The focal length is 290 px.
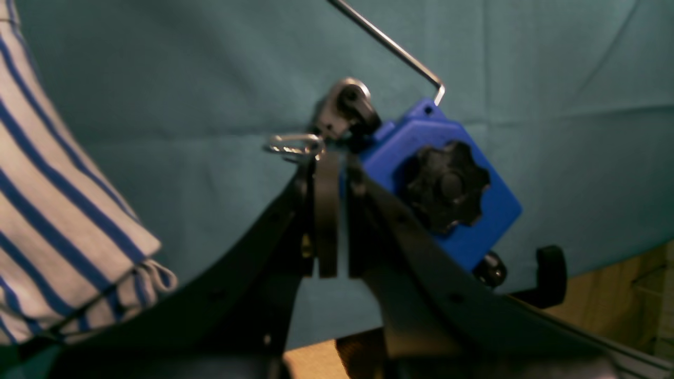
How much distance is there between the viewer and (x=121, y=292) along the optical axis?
179mm

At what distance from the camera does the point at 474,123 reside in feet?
0.871

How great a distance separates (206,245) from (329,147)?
0.112 m

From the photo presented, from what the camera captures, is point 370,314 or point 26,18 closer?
point 26,18

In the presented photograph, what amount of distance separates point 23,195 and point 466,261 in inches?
11.06

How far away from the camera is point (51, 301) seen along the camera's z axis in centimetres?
16.5

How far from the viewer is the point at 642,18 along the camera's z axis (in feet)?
1.043

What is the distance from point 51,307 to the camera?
0.165m

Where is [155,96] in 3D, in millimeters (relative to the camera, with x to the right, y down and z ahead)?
(-118, -61, 186)

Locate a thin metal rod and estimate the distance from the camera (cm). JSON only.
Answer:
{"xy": [397, 50], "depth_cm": 23.8}

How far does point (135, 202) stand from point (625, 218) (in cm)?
48.0

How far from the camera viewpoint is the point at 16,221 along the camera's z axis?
158 mm

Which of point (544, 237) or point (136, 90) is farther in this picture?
point (544, 237)

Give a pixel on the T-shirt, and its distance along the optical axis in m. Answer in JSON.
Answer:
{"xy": [48, 210], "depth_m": 0.163}

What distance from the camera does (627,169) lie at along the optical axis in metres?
0.322

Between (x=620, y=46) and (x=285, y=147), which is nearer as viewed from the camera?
(x=285, y=147)

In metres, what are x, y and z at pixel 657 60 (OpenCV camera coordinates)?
(0.372, -0.150, 0.327)

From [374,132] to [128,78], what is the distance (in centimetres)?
16.3

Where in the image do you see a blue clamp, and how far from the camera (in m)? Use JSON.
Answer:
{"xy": [447, 185], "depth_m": 0.188}

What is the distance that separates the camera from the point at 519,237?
287mm
